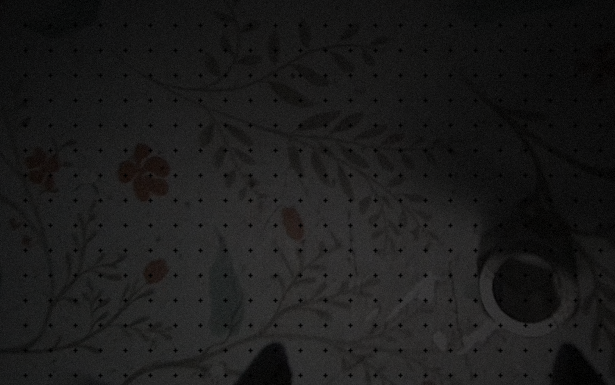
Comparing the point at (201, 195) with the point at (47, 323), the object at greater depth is the point at (47, 323).
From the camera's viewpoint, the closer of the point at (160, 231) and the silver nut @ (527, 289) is the silver nut @ (527, 289).
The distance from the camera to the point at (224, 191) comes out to 15.7 centimetres.
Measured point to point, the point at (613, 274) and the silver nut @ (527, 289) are 2.4 centimetres apart.
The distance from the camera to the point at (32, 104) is 17.3 centimetres.
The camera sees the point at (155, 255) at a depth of 17.3 centimetres.
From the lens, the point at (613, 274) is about 12.0 centimetres away.
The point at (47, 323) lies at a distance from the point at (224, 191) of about 8.2 centimetres.
